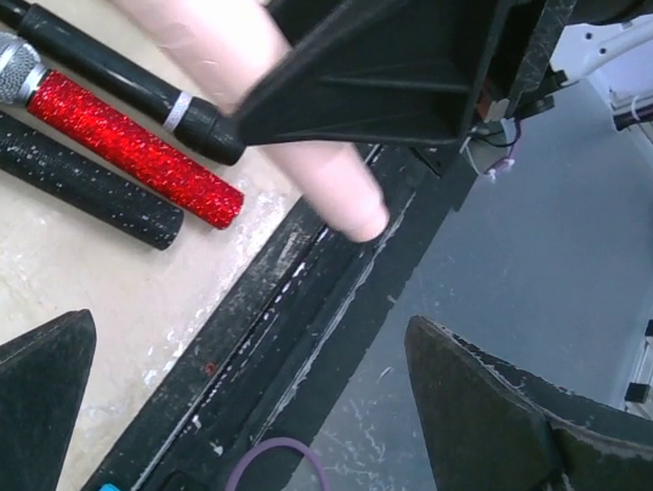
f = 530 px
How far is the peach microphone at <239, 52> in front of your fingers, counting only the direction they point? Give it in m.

Roughly 0.067 m.

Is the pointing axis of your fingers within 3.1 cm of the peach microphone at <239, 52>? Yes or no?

no

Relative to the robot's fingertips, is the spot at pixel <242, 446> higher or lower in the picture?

In the picture, the spot at pixel <242, 446> appears lower than the robot's fingertips.

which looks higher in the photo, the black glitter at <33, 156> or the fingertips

The black glitter at <33, 156> is higher in the photo.

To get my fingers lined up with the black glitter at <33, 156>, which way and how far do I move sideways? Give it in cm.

16.7 cm to the left, roughly.

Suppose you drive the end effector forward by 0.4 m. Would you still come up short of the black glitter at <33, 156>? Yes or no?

no

